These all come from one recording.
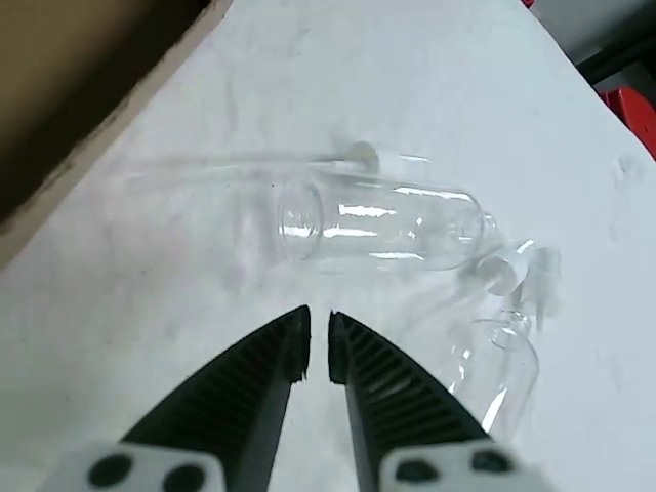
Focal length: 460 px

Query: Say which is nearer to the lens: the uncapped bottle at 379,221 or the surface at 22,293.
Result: The surface at 22,293.
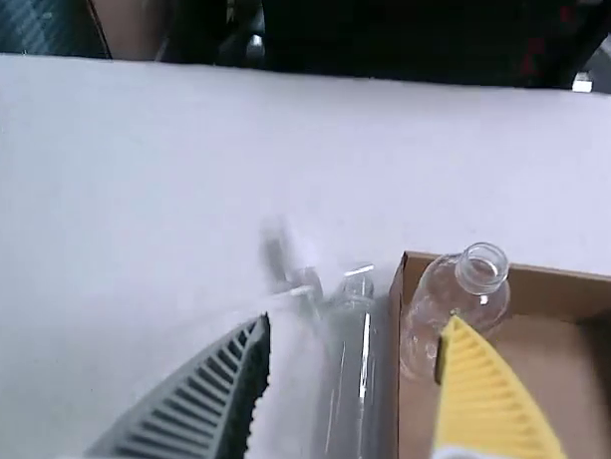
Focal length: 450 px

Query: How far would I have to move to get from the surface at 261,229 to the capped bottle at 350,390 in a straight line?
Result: ~13.3 cm.
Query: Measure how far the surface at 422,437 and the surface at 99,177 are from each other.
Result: ~30.3 cm.
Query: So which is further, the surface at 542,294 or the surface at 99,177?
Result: The surface at 99,177.
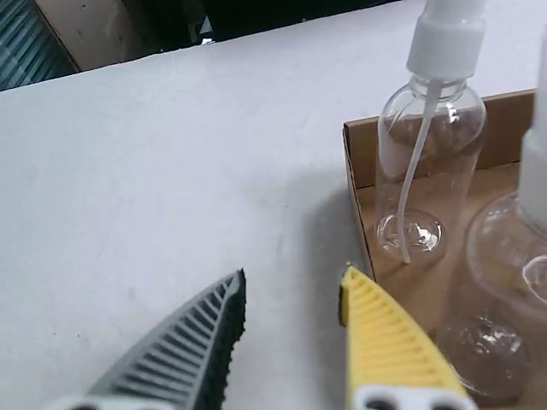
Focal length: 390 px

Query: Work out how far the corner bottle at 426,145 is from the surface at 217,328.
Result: ~13.8 cm.
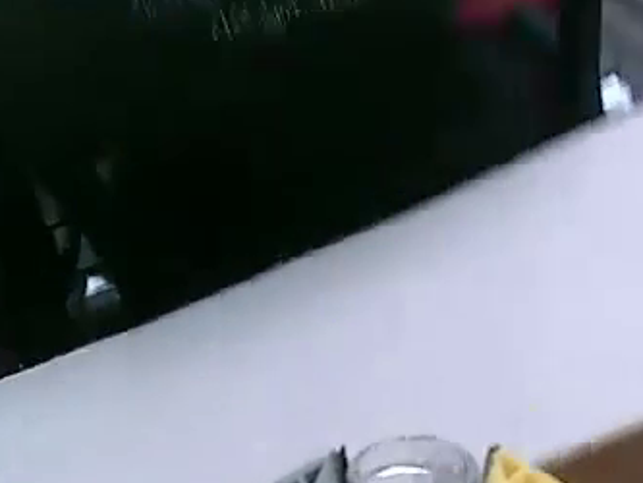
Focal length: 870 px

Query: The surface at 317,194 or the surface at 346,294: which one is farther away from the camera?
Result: The surface at 317,194.
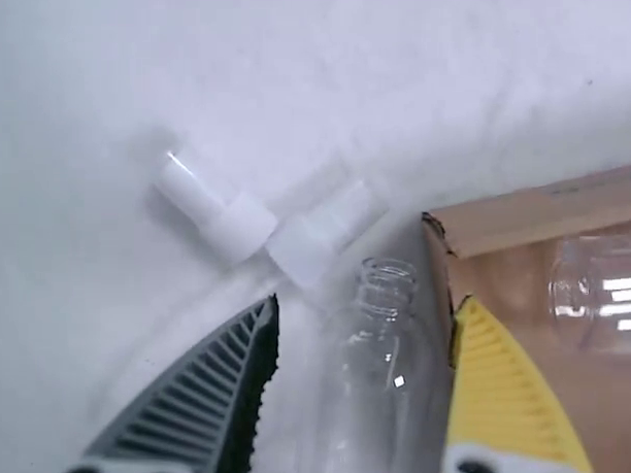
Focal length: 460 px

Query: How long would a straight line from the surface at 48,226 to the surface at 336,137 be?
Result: ~11.8 cm.
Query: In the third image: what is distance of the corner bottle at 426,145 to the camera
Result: ~18.8 cm.
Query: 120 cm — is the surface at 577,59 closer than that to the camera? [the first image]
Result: No.
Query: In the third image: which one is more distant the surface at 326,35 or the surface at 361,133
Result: The surface at 326,35.
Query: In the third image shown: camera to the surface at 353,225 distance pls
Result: ~30.2 cm.
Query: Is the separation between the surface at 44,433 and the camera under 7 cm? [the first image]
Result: No.
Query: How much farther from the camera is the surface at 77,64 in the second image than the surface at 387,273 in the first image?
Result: 22.8 cm.
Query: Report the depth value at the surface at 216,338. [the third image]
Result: ~10.0 cm.
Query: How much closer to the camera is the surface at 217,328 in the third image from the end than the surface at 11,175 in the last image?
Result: 7.9 cm.
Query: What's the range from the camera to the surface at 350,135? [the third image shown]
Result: ~28.2 cm.
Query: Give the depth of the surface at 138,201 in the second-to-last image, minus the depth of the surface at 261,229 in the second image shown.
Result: 34.8 cm.
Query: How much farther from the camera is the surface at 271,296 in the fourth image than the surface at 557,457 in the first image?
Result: 26.3 cm.
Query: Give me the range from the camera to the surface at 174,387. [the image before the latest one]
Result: ~48.9 cm.
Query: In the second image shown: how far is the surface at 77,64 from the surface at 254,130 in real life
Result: ~20.4 cm.
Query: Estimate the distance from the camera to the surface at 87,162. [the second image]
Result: ~37.5 cm.
